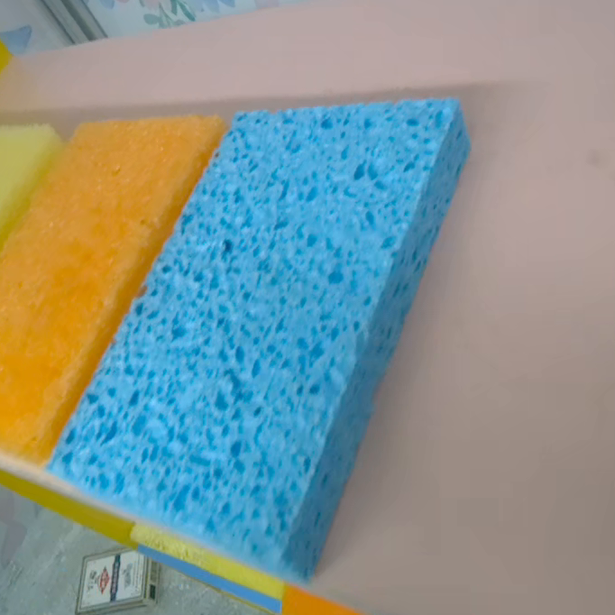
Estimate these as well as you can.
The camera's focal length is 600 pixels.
What is the true length of the light blue foam sponge at (219, 422), not its size in pixels, in mm? Number only. Answer: 120
How far does the light blue foam sponge at (219, 422) lie from the point of view of this shot, in mm? Number only. Answer: 141
